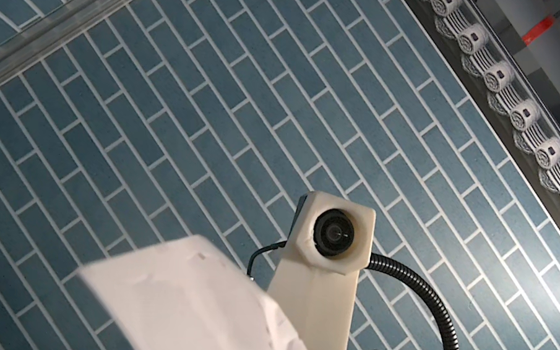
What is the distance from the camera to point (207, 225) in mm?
700

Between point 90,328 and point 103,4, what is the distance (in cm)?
49.0

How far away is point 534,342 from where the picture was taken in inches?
28.31

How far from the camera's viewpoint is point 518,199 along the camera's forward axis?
2.462 feet

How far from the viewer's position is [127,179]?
701mm

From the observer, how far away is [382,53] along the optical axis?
0.765m

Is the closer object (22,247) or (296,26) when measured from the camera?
(22,247)

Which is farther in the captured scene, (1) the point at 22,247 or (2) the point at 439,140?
(2) the point at 439,140

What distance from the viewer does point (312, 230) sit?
186 millimetres

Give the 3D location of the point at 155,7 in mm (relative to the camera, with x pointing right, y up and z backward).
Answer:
(-214, 271, -741)

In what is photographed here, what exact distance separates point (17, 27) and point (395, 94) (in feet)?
2.072

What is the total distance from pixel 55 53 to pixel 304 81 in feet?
1.373

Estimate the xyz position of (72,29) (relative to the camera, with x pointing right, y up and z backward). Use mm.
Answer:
(-339, 223, -711)

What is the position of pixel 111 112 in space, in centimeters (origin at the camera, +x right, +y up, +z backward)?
(-27.9, 9.6, -71.2)

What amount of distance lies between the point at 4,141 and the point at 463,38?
0.809 meters

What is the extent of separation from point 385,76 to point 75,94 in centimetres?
53.6

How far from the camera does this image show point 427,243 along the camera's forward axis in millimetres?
726

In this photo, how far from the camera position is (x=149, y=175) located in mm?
704

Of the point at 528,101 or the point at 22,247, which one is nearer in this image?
the point at 22,247

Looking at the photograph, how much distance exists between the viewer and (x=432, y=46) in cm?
77.4

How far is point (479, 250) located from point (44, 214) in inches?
29.10
